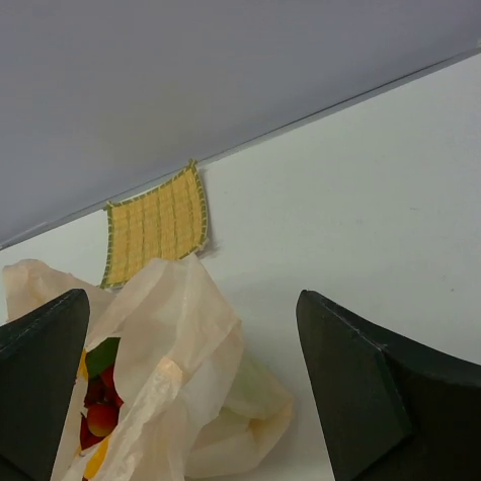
**Sighting down the gripper, is the plastic bag at 205,412 within 5cm of that line? Write 1 for yes and 0 for no.**
0

**Say the depth of the plastic bag at 205,412. I need it in cm. Number only.**
24.8

